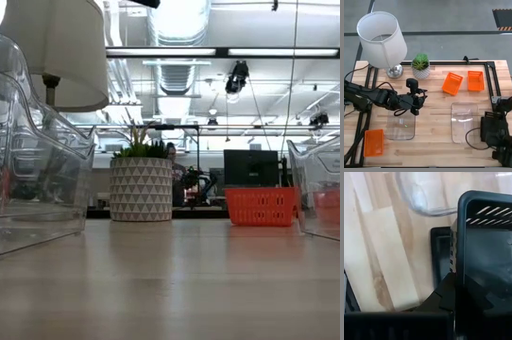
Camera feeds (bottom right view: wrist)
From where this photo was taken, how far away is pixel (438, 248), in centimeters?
24.0 centimeters
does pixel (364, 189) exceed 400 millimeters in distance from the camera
nope
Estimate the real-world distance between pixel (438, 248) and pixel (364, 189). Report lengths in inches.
5.4 inches
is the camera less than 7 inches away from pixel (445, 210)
nope
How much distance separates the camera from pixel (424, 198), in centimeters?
23.6 centimeters
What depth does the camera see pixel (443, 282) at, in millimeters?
87 millimeters
